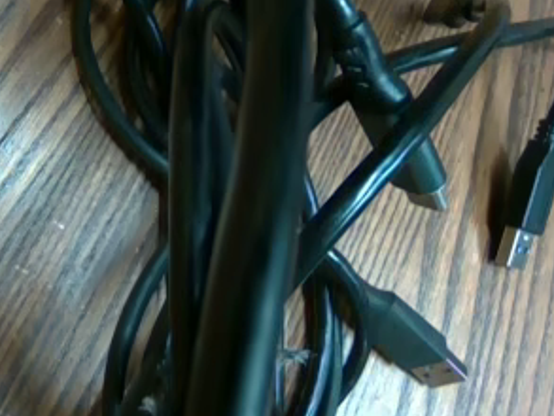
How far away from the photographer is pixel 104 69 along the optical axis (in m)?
0.146

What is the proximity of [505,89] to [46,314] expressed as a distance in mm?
166

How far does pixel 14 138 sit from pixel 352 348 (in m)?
0.103

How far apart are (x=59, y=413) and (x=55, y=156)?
5.8 cm

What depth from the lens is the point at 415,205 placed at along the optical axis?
0.191 m

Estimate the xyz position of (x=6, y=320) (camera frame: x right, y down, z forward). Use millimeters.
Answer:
(-59, 25, 130)

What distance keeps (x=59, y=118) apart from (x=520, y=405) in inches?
6.56

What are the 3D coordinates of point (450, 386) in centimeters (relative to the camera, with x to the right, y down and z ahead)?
(5.1, 5.3, 19.3)

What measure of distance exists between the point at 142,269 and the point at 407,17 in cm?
11.7

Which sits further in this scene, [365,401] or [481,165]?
[481,165]

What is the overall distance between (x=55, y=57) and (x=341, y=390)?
112mm

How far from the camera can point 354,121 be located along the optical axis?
0.183 metres

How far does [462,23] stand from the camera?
0.208 metres

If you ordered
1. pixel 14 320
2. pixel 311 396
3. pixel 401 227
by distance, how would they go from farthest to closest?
pixel 401 227 > pixel 311 396 > pixel 14 320

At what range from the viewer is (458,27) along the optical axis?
0.680 ft

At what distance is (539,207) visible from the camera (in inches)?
8.15

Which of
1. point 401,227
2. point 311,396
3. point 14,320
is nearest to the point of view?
point 14,320

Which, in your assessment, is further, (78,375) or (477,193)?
(477,193)

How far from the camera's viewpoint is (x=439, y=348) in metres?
0.181

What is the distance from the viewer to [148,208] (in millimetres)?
149

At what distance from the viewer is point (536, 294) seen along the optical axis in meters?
0.214

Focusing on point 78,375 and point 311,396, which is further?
point 311,396

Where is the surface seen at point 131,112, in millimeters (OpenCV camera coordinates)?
(-36, -24, 148)
